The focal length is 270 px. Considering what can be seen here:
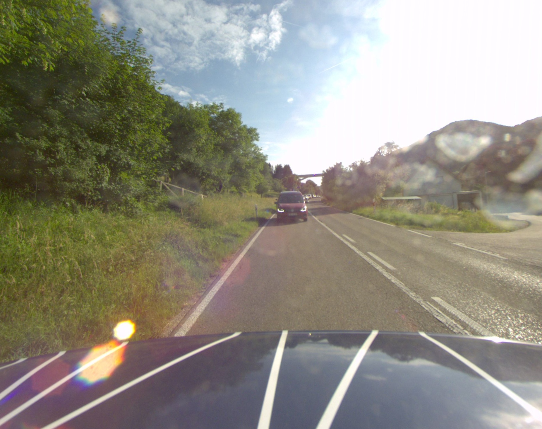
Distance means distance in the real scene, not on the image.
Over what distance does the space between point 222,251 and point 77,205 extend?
5640mm

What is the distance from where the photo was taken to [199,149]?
2216cm

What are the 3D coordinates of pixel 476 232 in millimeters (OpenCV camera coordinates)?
(8728, 766, 10846)

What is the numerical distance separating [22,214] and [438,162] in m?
47.2

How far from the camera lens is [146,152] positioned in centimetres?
1138

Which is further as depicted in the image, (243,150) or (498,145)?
(498,145)

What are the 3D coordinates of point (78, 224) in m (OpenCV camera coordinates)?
(-5.17, 0.26, 7.54)

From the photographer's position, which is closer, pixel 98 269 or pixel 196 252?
pixel 98 269

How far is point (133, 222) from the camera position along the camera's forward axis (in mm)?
8705

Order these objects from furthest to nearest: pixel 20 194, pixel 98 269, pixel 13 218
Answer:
pixel 20 194 > pixel 13 218 > pixel 98 269

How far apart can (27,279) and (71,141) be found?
4.16 metres

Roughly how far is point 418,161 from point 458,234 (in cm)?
4291

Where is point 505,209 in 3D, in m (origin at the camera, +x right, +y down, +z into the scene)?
(29.50, -0.59, 31.74)

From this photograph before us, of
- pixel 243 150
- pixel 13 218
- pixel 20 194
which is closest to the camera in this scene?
pixel 13 218

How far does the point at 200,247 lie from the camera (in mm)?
7552

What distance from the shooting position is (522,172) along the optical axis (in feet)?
114

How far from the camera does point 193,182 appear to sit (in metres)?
21.2

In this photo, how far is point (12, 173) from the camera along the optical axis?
779cm

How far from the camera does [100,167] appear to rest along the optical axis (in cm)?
973

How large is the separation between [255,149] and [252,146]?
173 cm

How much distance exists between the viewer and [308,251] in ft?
25.6

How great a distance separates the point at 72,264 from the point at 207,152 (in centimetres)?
1614

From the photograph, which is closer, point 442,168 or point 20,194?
point 20,194
